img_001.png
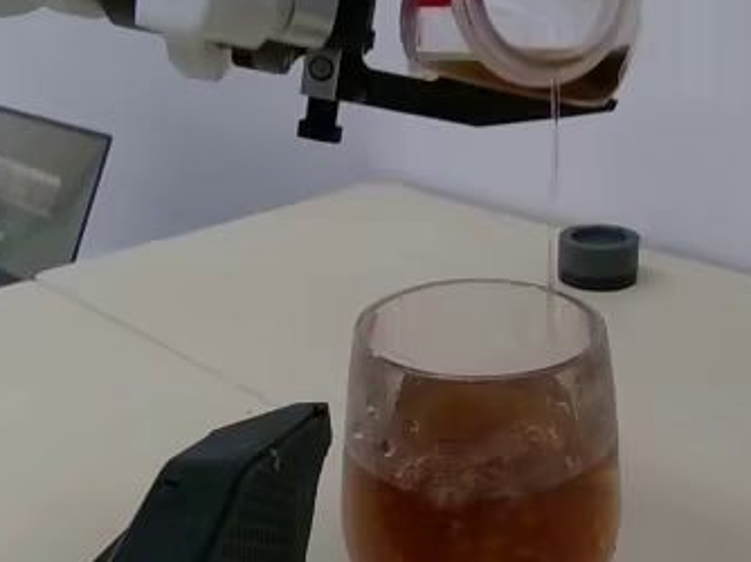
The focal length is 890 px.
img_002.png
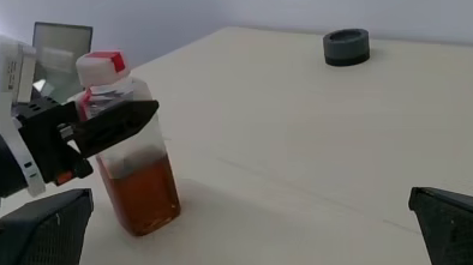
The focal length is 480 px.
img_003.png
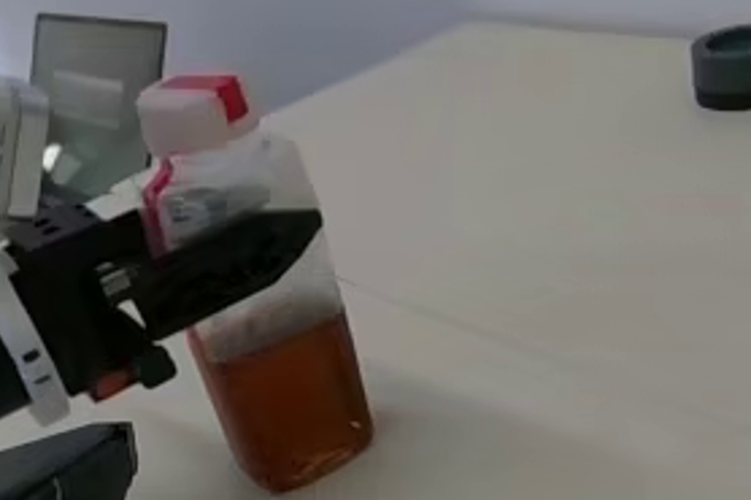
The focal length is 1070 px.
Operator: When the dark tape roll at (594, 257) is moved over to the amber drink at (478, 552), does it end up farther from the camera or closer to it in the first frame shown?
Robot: closer
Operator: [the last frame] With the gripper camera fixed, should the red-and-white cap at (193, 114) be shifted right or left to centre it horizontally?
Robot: right
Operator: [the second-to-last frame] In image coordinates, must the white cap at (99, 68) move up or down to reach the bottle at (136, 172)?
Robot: down
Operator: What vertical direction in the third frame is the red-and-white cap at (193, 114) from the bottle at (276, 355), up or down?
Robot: up
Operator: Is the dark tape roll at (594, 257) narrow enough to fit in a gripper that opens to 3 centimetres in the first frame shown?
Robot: No
